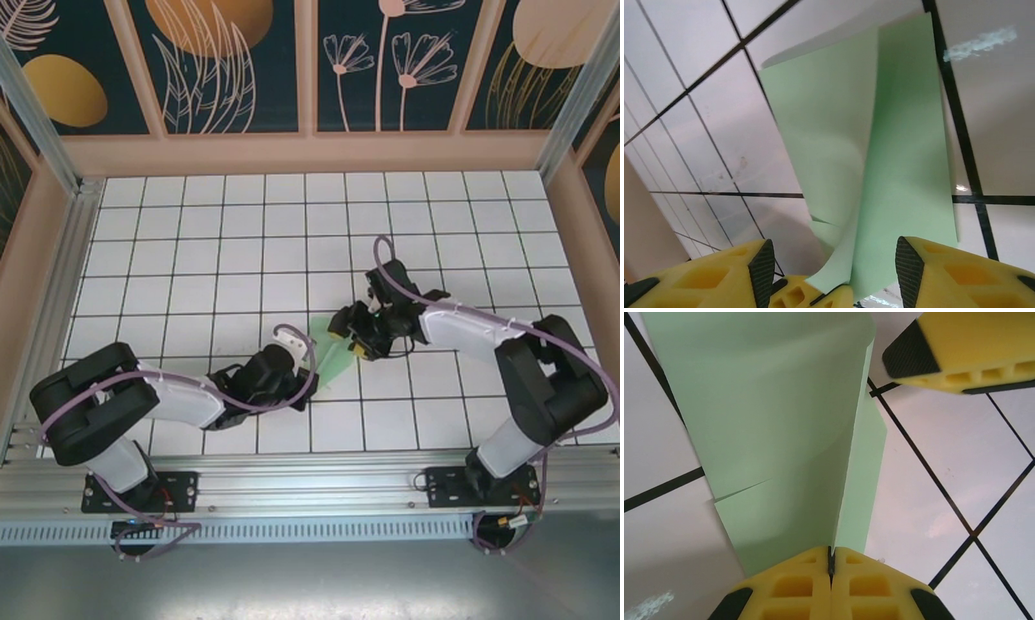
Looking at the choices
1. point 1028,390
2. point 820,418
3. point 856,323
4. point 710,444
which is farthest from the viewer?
point 1028,390

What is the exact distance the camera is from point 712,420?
0.109 metres

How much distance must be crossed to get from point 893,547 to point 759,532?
64 mm

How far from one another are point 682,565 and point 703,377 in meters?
0.079

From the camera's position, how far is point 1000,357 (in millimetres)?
91

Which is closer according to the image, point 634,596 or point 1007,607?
point 634,596

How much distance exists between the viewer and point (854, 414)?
0.138 meters

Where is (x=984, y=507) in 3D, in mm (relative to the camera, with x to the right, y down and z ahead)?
(95, 25, 155)

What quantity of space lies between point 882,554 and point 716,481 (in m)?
0.080

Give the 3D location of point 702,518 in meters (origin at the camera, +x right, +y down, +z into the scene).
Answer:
(-0.048, 0.020, 0.096)

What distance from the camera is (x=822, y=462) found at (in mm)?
121

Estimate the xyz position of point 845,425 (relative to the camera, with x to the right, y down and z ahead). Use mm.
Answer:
(8, -21, 133)

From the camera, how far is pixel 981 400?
0.631 feet

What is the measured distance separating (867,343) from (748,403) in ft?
0.293

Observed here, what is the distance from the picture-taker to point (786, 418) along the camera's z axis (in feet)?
0.402

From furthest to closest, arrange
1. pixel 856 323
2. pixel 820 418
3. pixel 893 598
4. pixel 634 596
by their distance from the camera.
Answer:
1. pixel 856 323
2. pixel 820 418
3. pixel 634 596
4. pixel 893 598

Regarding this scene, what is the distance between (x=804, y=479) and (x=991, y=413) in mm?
161

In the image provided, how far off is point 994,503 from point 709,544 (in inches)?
6.40

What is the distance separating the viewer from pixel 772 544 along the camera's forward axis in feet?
0.334

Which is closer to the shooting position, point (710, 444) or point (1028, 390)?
point (710, 444)

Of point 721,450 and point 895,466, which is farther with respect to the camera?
point 895,466

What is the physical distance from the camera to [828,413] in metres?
0.132

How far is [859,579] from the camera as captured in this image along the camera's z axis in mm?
71
